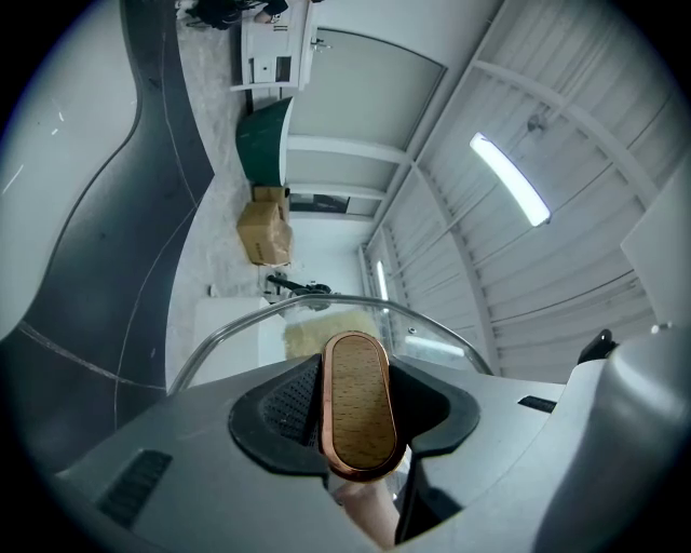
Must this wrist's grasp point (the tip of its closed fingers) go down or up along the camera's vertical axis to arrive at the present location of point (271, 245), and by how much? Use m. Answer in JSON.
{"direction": "up", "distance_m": 0.468}

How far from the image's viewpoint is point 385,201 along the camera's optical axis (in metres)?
3.555

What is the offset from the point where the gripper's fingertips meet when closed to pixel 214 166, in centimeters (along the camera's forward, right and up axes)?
(102.5, -132.1, 109.6)

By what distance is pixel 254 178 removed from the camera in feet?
6.466

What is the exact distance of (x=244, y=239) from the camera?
6.579 feet

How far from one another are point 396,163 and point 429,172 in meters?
0.686

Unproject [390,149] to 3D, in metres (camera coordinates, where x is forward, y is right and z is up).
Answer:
(2.450, 0.698, 2.223)

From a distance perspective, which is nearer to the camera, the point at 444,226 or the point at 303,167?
the point at 444,226

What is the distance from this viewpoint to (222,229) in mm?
1487

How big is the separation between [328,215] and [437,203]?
256.5 centimetres

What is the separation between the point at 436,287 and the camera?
2.533m

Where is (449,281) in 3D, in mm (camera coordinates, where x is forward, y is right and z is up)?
(2246, 1483, -97)

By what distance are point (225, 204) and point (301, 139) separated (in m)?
1.590

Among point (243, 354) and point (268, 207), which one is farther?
point (268, 207)

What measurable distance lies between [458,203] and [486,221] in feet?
1.894

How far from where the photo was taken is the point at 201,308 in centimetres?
107.3

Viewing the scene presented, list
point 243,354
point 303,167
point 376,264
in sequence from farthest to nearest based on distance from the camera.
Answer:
point 376,264
point 303,167
point 243,354

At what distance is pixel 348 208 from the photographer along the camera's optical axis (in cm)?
391.4

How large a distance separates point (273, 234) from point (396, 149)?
2.605 m

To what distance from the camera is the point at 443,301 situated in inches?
93.65

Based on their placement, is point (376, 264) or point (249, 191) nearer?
point (249, 191)

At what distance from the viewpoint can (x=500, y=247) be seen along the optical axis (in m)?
1.453

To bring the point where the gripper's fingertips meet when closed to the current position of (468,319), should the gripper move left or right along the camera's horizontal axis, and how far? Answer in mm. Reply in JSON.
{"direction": "right", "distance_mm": 1574}

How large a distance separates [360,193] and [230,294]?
298.1cm

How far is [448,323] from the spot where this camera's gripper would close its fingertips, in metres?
2.705

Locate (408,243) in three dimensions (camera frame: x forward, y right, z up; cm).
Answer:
(329.4, 121.0, 65.8)

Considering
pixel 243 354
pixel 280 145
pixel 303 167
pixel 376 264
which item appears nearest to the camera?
pixel 243 354
